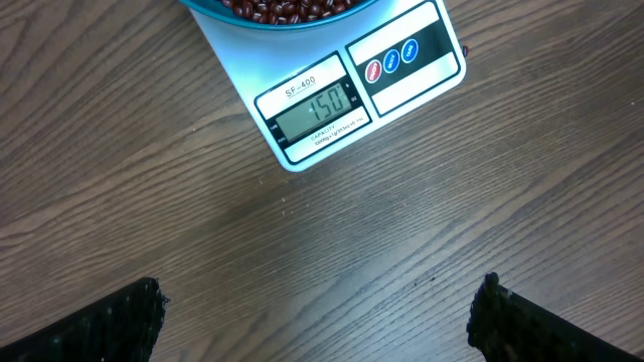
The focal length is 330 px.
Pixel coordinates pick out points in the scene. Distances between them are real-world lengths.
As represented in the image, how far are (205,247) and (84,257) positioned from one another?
101mm

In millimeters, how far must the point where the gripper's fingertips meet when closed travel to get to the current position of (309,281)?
188

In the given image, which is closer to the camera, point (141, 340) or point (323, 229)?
point (141, 340)

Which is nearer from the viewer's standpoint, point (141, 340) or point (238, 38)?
point (141, 340)

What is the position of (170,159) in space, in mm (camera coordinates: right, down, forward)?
(-120, -18, 255)

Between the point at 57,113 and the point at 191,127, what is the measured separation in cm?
10.2

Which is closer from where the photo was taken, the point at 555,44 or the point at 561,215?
the point at 555,44

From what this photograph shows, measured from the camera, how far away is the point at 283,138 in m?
0.237

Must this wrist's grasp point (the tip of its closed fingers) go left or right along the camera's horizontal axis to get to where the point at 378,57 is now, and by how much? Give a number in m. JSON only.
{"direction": "right", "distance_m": 0.039}

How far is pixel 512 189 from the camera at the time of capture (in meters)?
0.267

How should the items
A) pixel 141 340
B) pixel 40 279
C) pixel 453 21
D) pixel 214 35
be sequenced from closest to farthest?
1. pixel 141 340
2. pixel 214 35
3. pixel 453 21
4. pixel 40 279

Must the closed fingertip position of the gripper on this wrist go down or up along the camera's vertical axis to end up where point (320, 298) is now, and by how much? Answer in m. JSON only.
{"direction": "down", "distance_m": 0.066}

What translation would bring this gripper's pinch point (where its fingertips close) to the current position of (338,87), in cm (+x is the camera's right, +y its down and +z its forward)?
(1.1, -10.0, 13.6)

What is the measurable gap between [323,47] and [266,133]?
7.1 cm

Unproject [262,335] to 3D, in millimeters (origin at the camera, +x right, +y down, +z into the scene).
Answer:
(-54, 134, 284)

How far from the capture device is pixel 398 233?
271 millimetres

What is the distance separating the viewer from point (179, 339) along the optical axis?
28.2 centimetres

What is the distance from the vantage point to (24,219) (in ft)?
0.853

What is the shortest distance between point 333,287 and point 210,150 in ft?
0.496

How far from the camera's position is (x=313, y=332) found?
0.284 metres

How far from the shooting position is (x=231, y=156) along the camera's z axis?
256mm

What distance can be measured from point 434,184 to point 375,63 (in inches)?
4.19

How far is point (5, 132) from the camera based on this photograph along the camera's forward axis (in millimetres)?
248

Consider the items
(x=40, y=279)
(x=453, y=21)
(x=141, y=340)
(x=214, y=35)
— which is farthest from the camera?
(x=40, y=279)

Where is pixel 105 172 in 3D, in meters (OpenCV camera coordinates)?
(-0.173, -0.008, 0.255)

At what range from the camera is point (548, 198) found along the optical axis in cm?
26.9

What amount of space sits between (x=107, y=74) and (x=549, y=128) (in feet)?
1.136
